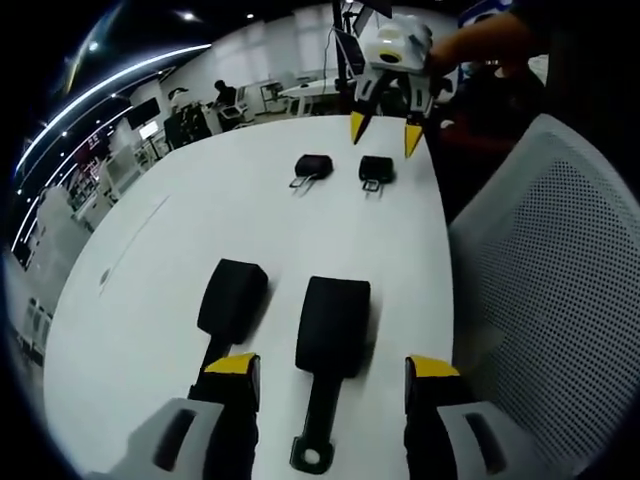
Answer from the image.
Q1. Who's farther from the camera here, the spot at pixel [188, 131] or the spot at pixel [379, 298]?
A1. It's the spot at pixel [188, 131].

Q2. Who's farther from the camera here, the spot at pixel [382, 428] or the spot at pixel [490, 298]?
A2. It's the spot at pixel [490, 298].

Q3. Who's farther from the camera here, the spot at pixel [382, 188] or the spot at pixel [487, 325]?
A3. It's the spot at pixel [382, 188].

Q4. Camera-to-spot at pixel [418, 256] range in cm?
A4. About 20.5 cm from the camera.

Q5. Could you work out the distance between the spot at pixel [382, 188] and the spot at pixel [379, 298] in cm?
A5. Close to 16.8 cm.

